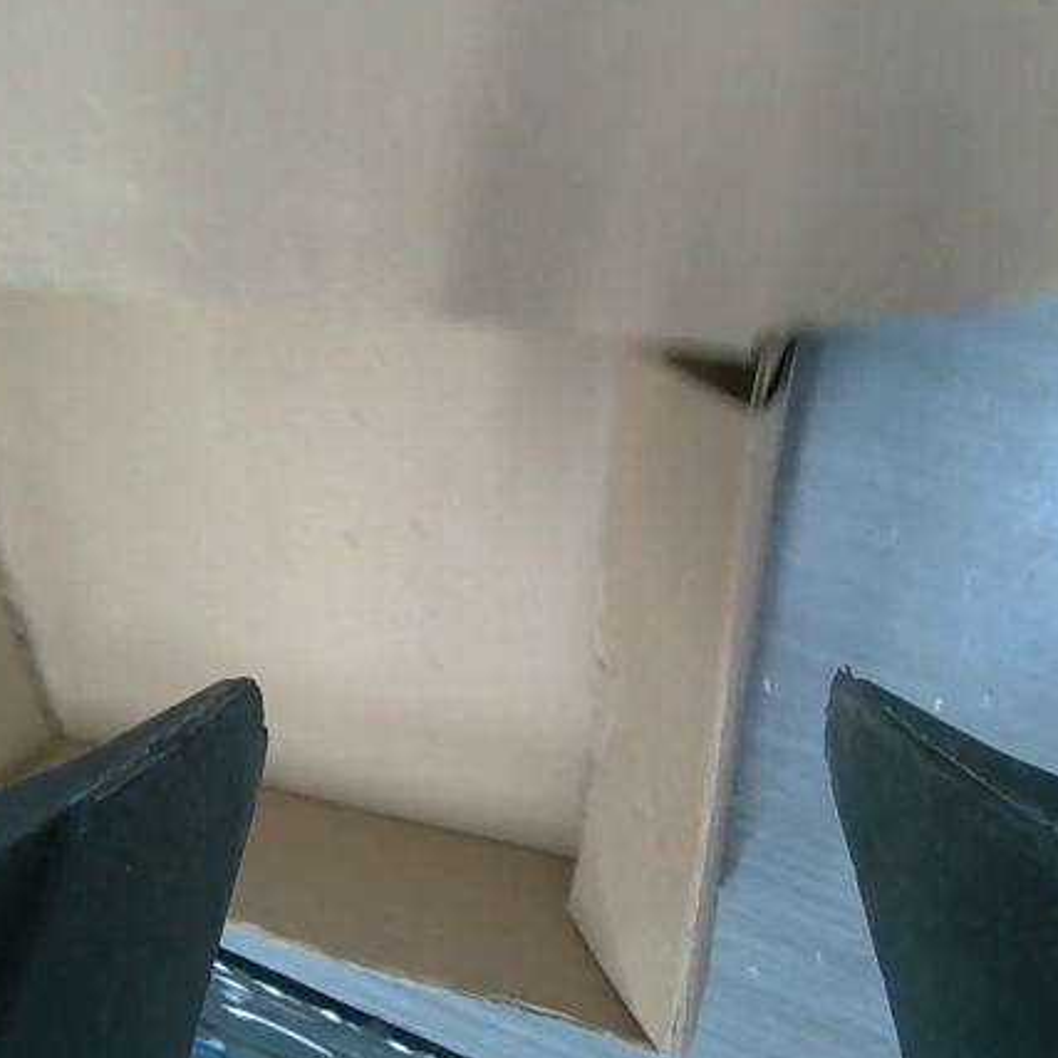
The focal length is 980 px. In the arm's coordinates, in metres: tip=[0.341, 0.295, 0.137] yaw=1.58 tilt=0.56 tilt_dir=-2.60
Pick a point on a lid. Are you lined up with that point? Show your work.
Lid: at (514, 144)
Spot straight below the gripper: (657, 511)
Error right in the picture ~ -0.023 m
Error up in the picture ~ 0.078 m
Picture right, in the arm's axes = (cos(yaw), sin(yaw)) = (cos(1.58), sin(1.58)) = (-0.009, 1.000)
Picture up, in the arm's axes = (-sin(yaw), cos(yaw)) = (-1.000, -0.009)
Move = error right * picture right + error up * picture up = -0.023 * (-0.009, 1.000) + 0.078 * (-1.000, -0.009) = (-0.078, -0.024) m
Goal = tip + move = (0.341, 0.295) + (-0.078, -0.024) = (0.263, 0.271) m
Length of the move = sqrt((-0.078)**2 + (-0.024)**2) = 0.082 m
Lined up (within 0.02 m)? 0.082 >= 0.02, so no
